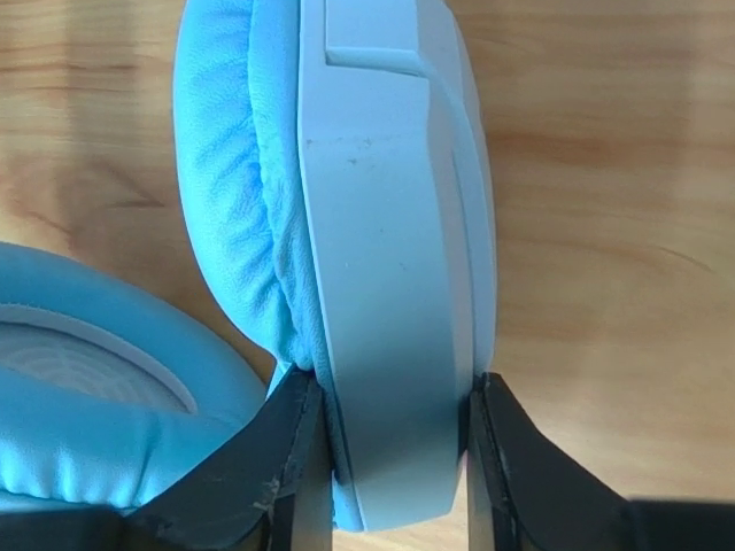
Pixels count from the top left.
**Work out which of the spot at (713, 454) and the spot at (247, 90) is closer to the camera.**
spot at (247, 90)

**Of the two, the spot at (625, 493) and the spot at (347, 348), which one is farther back?**
spot at (625, 493)

**What distance is the spot at (319, 452) from the camera at? Report lengths in centimetres. Digits only.**
11

**Checking: how far is the spot at (461, 273) from my camera right now? Report lengths in centimetres. Digits only.**
12

**Is the spot at (342, 64) in excess of 16 cm from the lens?**
nope

